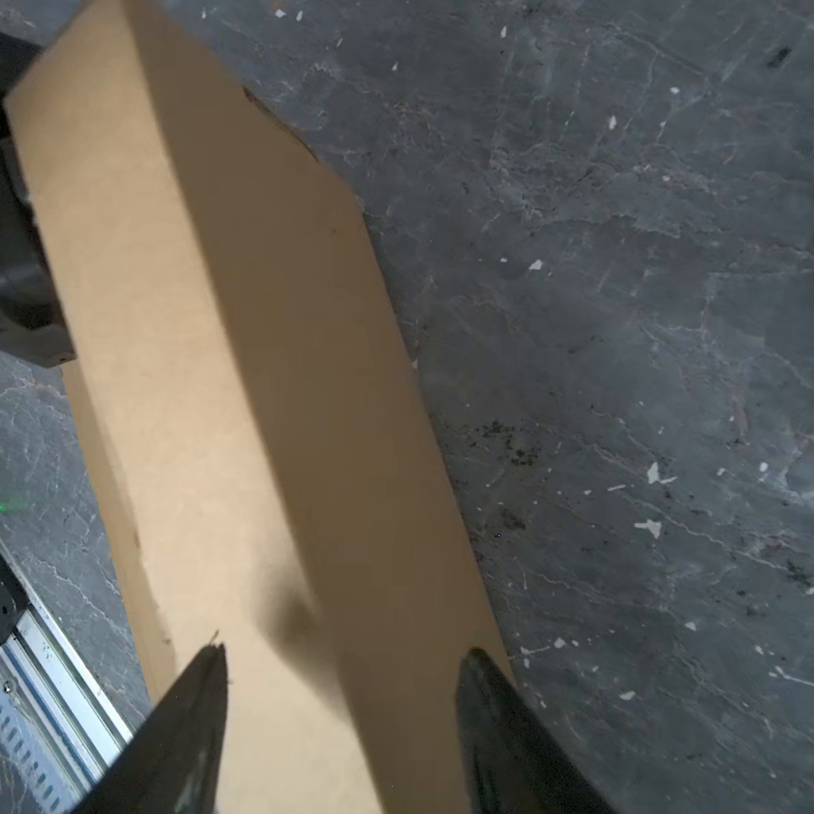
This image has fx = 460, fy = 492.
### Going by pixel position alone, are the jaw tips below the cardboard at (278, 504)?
Yes.

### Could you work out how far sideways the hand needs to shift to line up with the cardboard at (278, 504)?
1.7 centimeters to the left.

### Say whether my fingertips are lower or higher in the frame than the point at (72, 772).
Higher.

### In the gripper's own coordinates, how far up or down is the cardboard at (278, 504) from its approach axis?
2.1 centimeters up.

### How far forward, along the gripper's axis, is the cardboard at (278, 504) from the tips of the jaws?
2.4 centimeters.

